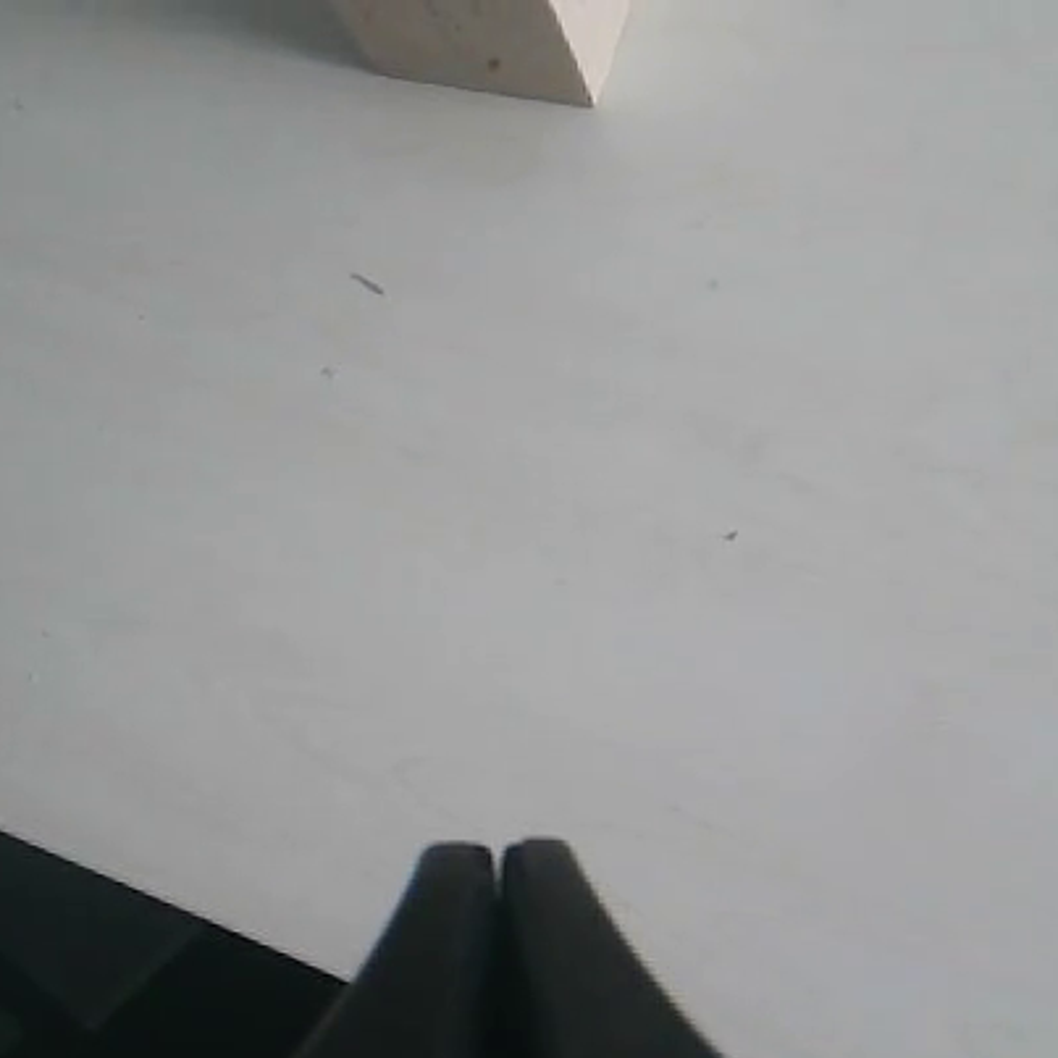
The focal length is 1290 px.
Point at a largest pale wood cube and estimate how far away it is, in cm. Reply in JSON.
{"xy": [547, 51], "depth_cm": 39.1}
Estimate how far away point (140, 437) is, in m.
0.46
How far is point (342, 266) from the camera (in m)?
0.44
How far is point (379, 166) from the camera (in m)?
0.44
